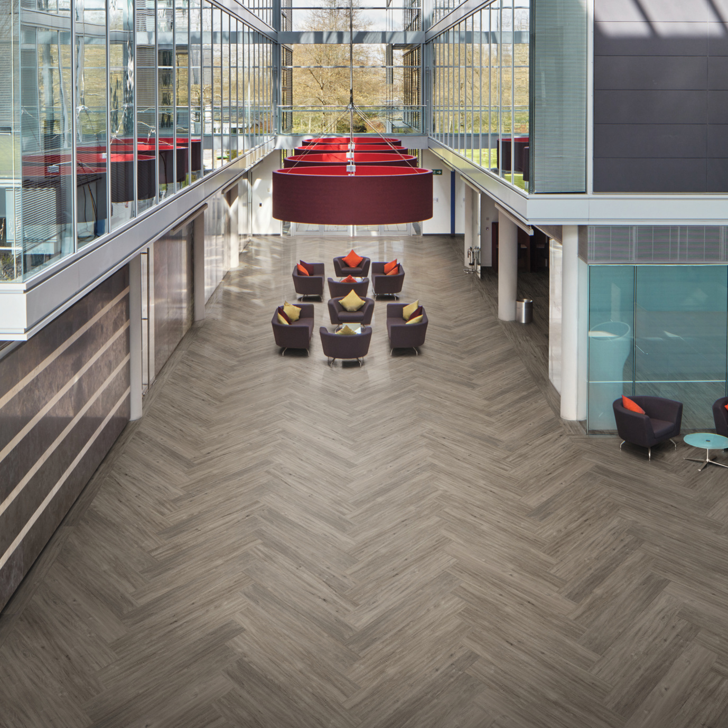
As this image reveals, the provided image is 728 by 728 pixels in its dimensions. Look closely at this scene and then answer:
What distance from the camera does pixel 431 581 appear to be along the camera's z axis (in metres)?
8.05

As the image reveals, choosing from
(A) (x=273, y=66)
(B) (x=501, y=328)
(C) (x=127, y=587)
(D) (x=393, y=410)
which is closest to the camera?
(C) (x=127, y=587)

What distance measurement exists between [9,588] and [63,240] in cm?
352

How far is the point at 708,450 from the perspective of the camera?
10694 millimetres

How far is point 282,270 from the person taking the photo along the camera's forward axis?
22.9m

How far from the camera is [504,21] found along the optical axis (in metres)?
13.5

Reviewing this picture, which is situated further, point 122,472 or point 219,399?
point 219,399

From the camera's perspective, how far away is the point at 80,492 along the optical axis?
9.91 meters

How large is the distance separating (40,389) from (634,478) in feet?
22.6

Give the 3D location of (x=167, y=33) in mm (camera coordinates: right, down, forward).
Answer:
(-2493, -4198, 10686)

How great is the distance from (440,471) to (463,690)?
13.5 ft

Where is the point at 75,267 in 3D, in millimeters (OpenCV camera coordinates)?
(-2179, -732, 6352)

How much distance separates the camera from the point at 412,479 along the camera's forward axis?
10.3 meters

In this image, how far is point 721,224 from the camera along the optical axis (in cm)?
1089

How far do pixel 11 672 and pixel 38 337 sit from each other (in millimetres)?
3233

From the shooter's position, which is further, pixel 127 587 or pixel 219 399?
pixel 219 399

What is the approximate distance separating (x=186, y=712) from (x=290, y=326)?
31.2 feet

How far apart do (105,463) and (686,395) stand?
787 centimetres

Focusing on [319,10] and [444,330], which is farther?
[319,10]

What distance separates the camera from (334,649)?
23.2ft

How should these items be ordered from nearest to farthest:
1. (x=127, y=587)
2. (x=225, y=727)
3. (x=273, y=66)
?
(x=225, y=727)
(x=127, y=587)
(x=273, y=66)

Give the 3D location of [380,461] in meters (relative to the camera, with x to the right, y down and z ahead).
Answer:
(0.21, 1.25, 10.78)

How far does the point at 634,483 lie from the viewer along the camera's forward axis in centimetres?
1012
